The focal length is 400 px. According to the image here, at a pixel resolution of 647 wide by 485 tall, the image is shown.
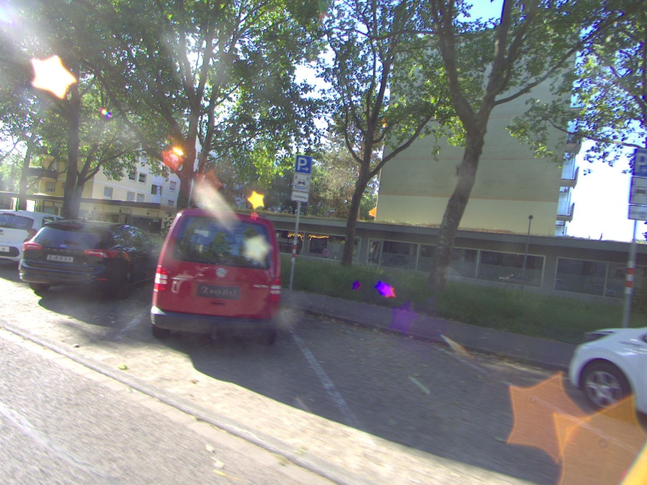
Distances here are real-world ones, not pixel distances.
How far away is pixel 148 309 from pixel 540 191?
26.8 m

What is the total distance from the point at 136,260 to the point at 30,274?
2.05 metres

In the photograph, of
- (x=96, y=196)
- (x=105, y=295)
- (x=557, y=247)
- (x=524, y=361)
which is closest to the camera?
(x=524, y=361)

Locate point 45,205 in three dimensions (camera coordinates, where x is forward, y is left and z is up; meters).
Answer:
(52.89, 38.10, 4.95)

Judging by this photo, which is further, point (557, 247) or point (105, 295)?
point (557, 247)

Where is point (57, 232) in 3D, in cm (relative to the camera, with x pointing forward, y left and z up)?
(723, 498, 18)

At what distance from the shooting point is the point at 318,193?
49333 millimetres

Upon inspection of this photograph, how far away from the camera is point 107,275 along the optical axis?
7.12m

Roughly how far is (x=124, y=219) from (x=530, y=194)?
1542 inches

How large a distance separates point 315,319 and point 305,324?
1.94 feet

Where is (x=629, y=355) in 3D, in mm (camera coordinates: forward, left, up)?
(4564, -3378, -1207)

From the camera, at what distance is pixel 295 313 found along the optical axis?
28.4 ft

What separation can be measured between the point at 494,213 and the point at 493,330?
21.0 m

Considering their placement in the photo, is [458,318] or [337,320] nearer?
[337,320]

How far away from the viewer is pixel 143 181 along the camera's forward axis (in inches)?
2177

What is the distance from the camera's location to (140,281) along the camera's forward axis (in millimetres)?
9567

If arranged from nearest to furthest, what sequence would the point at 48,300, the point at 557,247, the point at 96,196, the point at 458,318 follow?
the point at 48,300 → the point at 458,318 → the point at 557,247 → the point at 96,196

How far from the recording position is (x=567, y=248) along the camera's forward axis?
76.3ft

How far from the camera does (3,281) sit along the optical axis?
8342 mm

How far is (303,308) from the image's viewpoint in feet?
29.3

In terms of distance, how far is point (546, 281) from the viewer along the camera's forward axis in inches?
979

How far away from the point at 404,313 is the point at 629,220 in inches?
192

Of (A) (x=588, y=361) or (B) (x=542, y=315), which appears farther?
(B) (x=542, y=315)
